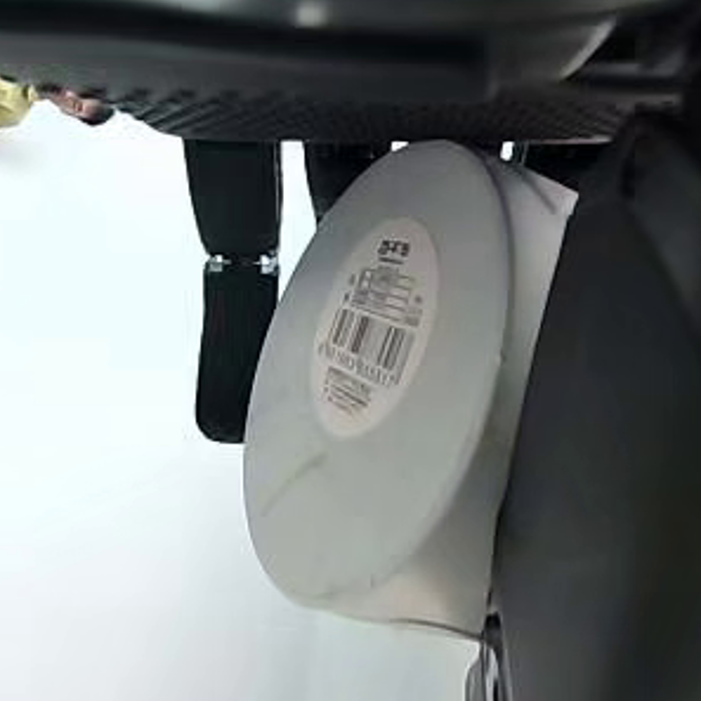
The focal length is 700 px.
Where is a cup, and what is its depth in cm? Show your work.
Location: (392, 369)
Endpoints: (344, 612), (445, 141)
Apparent span = √((445 - 344)² + (612 - 141)²) = 482 px
Actual span ≈ 5.6 cm
Distance from the camera = focal length · actual span / apparent span = 700 · 5.6 / 482 = 8.1 cm
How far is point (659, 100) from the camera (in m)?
0.060
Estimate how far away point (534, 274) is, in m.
0.072
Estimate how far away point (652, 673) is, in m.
0.045
